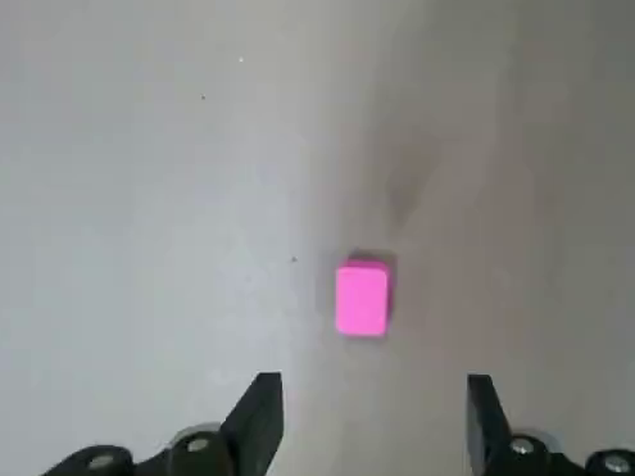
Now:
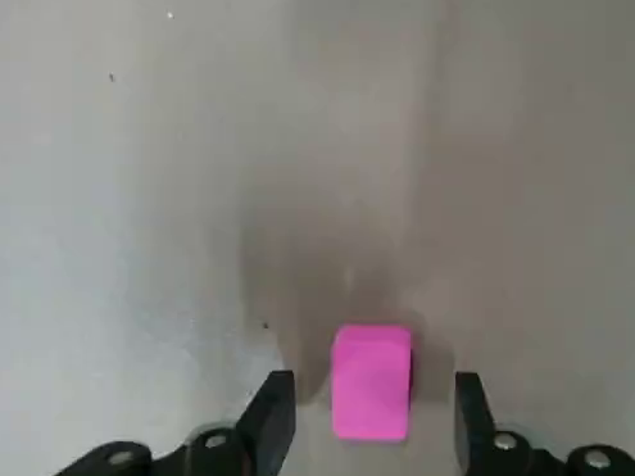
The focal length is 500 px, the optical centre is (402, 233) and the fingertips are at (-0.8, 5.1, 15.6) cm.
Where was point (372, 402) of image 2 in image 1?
[362, 310]
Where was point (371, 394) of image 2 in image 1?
[362, 301]
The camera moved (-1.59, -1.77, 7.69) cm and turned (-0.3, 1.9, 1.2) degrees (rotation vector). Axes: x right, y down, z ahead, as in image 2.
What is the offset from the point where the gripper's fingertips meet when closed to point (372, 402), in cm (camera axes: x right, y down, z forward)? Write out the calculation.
In image 1: (362, 310)
Lens distortion: small
Without the rotation = (362, 310) rotated by (0.3, -1.9, -1.2) degrees = (347, 309)
Parallax in y = 309 - 402 = -93 px
Pixels from centre = 309 - 233 = 76 px
Depth = (focal length × move down - pixels from centre × move ahead) / parallax = (500 × (-1.77) - 76 × 7.69) / (-93) = (-885 - 584.44) / (-93) = -1469.44 / (-93) = 15.8 cm
Right of the camera = (x - centre x) × depth / focal length = (372 - 402) × 15.8 / 500 = -0.9 cm
Down from the camera = (y - centre y) × depth / focal length = (402 - 233) × 15.8 / 500 = 5.3 cm
Offset = (right, down, depth) - fingertips = (-0.9, 5.3, 15.8) - (-0.8, 5.1, 15.6) = (-0.1, 0.2, 0.2) cm
If I closed now, would that point be between the fingertips? yes
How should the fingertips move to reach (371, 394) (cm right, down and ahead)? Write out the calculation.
In image 1: (362, 301)
Lens distortion: small
Without the rotation = (362, 301) rotated by (0.3, -1.9, -1.2) degrees = (347, 300)
Parallax in y = 300 - 394 = -94 px
Pixels from centre = 300 - 233 = 67 px
Depth = (focal length × move down - pixels from centre × move ahead) / parallax = (500 × (-1.77) - 67 × 7.69) / (-94) = (-885 - 515.23) / (-94) = -1400.23 / (-94) = 14.9 cm
Right of the camera = (x - centre x) × depth / focal length = (371 - 402) × 14.9 / 500 = -0.9 cm
Down from the camera = (y - centre y) × depth / focal length = (394 - 233) × 14.9 / 500 = 4.8 cm
Offset = (right, down, depth) - fingertips = (-0.9, 4.8, 14.9) - (-0.8, 5.1, 15.6) = (-0.1, -0.3, -0.7) cm
If I closed now, would that point be between the fingertips? yes
